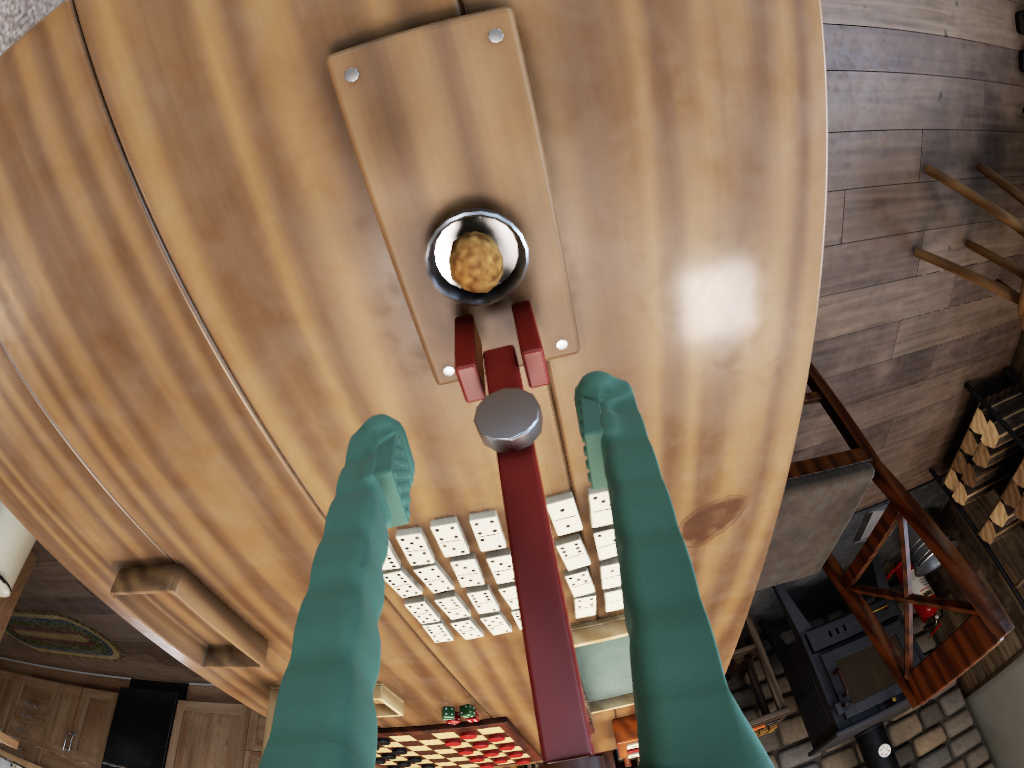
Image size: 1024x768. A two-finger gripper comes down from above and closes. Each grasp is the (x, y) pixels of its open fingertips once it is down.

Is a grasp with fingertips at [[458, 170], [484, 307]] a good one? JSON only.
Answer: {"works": false, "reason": "blocked"}

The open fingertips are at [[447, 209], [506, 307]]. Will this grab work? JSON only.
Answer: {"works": false, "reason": "blocked"}

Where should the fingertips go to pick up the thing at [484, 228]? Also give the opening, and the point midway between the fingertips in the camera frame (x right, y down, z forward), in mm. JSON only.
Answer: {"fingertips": [[408, 256], [543, 249]], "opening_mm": 78, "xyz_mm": [-20, -75, 290]}

